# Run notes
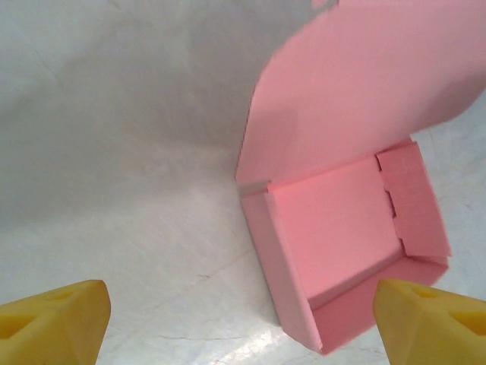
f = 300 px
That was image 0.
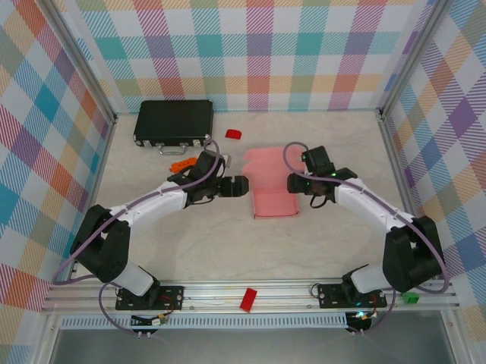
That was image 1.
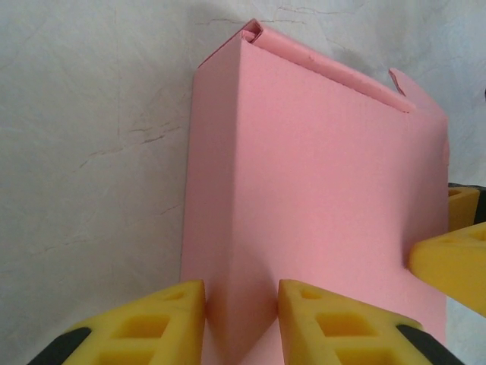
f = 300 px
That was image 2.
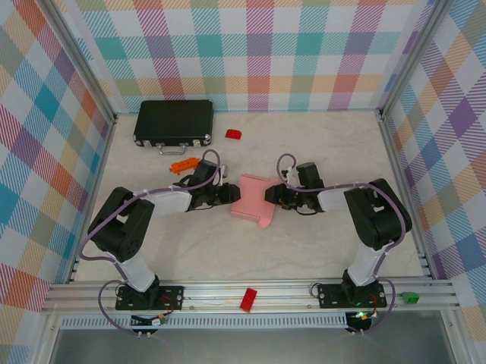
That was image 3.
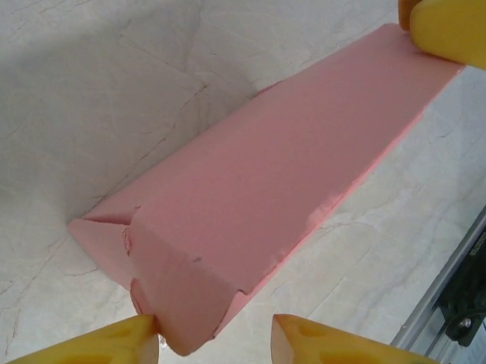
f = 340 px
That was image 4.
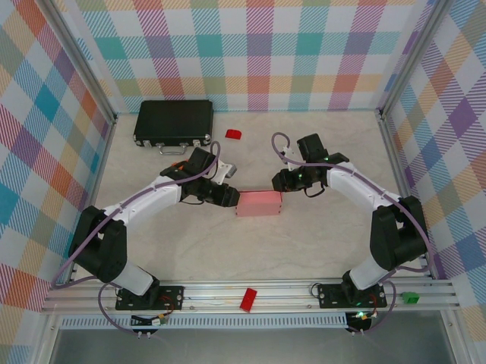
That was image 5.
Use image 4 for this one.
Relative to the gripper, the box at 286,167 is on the right.
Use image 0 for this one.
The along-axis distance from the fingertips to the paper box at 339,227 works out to 6 inches.
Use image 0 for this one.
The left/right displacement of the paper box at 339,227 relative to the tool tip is 3 inches right.
